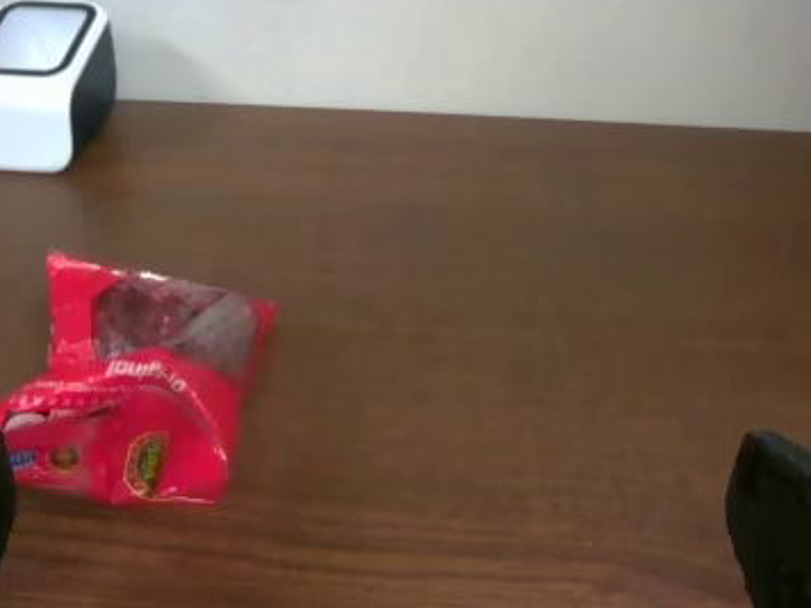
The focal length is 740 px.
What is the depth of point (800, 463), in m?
0.08
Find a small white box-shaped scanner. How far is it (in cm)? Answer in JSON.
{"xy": [33, 83], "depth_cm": 49.6}
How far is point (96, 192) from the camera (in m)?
0.49
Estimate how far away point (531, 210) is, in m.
0.49
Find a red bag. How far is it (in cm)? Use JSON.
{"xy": [117, 424], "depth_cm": 26.9}
